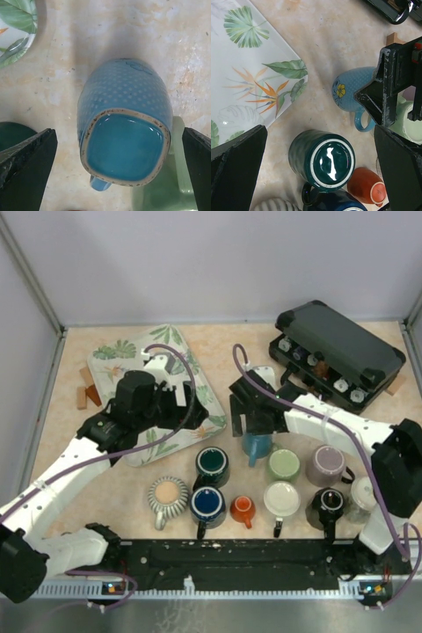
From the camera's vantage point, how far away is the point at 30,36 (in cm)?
20.0

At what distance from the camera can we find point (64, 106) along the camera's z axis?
0.780 ft

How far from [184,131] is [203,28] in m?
0.115

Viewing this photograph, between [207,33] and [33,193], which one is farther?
[207,33]

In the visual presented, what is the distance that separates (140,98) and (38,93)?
138 mm

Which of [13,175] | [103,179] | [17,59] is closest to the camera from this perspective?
[13,175]

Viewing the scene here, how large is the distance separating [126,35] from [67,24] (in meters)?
0.056

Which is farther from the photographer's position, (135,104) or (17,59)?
(17,59)

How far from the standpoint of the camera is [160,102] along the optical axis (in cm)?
13.8

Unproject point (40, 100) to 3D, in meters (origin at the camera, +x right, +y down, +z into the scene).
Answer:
(-0.067, -0.005, 0.238)

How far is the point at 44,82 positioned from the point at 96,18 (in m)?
0.082

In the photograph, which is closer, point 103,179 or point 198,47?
point 103,179

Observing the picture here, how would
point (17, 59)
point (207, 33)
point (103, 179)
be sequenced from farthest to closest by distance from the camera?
1. point (17, 59)
2. point (207, 33)
3. point (103, 179)

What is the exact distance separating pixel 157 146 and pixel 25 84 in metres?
0.159

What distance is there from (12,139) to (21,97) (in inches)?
1.73

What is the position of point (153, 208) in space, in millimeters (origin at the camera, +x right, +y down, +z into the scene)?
(37, 80, 172)

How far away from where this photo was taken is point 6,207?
90mm

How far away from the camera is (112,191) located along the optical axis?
26.7 centimetres

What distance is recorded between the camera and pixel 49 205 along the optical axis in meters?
0.281

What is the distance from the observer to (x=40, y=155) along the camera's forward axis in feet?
0.408

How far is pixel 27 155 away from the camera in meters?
0.108

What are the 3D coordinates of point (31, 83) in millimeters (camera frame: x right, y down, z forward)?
(-74, -23, 233)

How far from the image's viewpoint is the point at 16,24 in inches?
8.31
